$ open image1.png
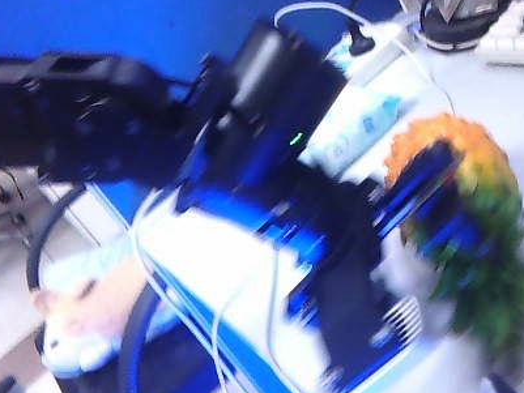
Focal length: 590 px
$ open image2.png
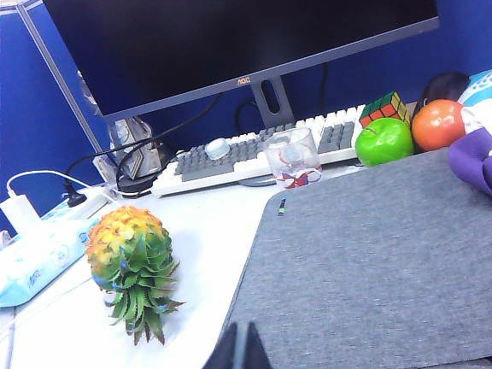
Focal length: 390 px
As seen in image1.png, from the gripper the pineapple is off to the right.
